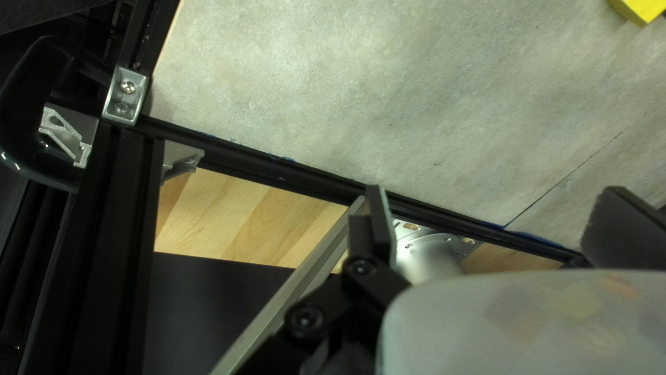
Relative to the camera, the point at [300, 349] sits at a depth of 91 mm.
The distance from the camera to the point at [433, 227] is 451 mm.
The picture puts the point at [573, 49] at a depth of 323 mm.
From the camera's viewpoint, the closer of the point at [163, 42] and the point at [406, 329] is the point at [406, 329].
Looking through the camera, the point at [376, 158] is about 353 mm away.
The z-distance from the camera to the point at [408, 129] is 338 mm.
